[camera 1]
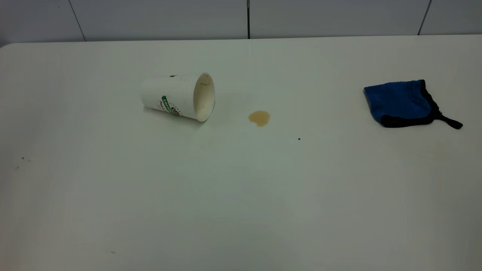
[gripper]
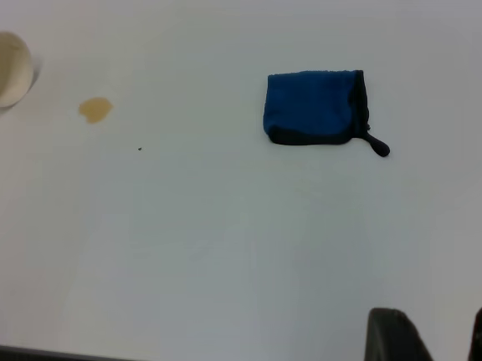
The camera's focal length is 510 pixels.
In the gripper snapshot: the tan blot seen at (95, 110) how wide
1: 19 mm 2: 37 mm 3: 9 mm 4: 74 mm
2
